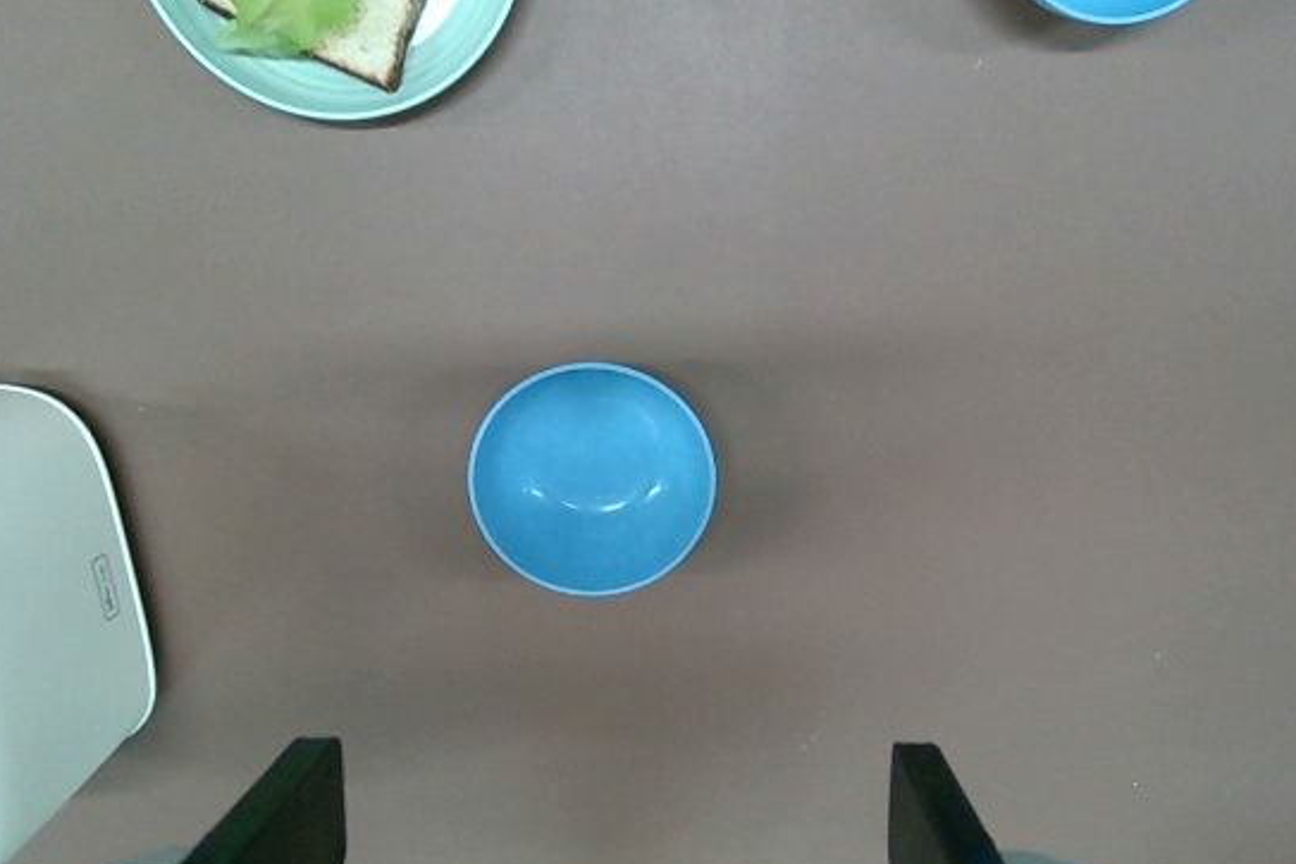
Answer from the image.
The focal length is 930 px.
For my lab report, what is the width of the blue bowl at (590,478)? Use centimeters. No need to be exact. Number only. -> 14
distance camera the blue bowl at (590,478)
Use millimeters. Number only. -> 549
